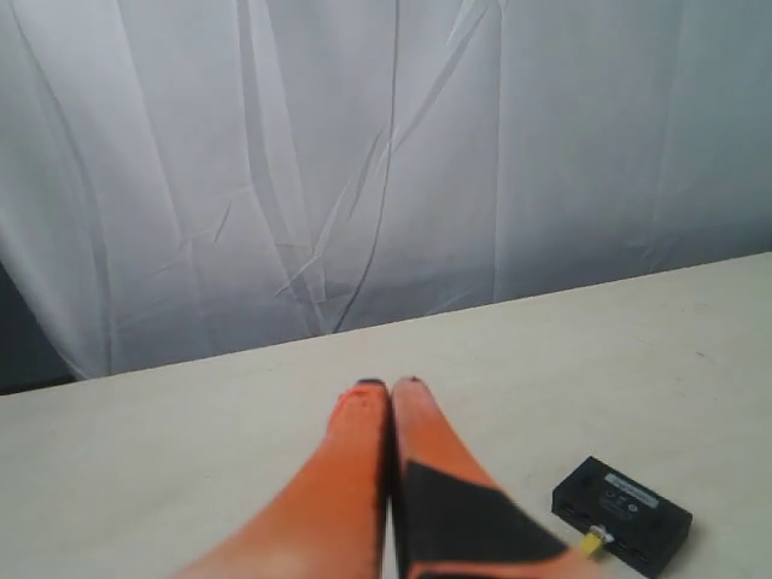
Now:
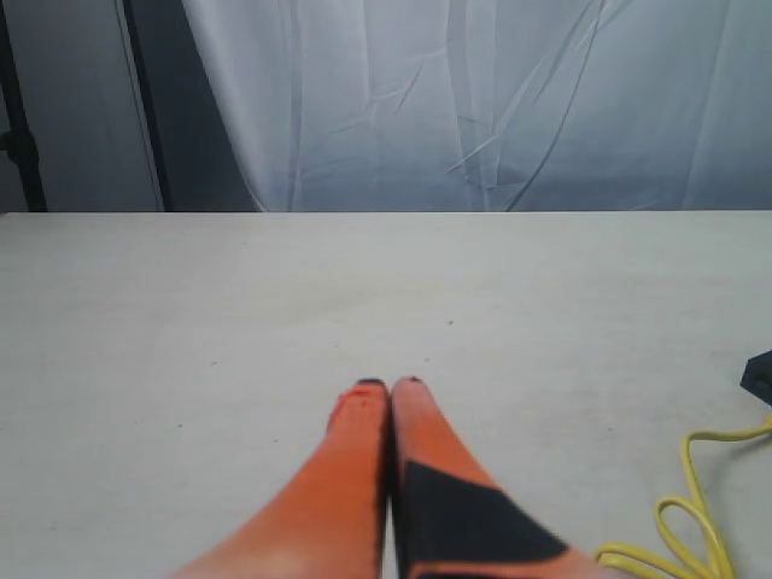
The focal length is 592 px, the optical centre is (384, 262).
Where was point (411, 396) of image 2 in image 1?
on the gripper
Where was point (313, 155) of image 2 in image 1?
[128, 302]
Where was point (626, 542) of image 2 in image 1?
out of view
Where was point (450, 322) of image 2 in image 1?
hidden
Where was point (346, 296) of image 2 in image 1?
[177, 481]
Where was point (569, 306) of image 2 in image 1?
hidden
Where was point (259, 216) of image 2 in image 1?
[73, 387]
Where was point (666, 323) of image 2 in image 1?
[488, 446]
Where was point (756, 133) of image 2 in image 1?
[542, 222]
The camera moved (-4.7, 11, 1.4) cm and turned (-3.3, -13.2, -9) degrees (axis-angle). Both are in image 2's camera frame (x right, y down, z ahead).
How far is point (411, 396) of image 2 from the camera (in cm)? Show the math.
Same point in image 1: it moves with the camera, so can't triangulate
Depth by eye ≈ 10.7 cm
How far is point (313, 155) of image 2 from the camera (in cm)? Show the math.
Same point in image 1: (128, 302)
Lens distortion: small
Without the rotation = (128, 302) rotated by (3.3, 13.2, 9) degrees = (277, 239)
Shift in y = 239 − 155 = 84 px
Pixels from centre = 239 − 262 = -23 px
Depth = (focal length × move down − pixels from centre × move ahead) ÷ shift = (592 × 11 − (-23) × 1.4) ÷ 84 = (6512 − (-32.2)) ÷ 84 = 6544.2 ÷ 84 = 77.9 cm
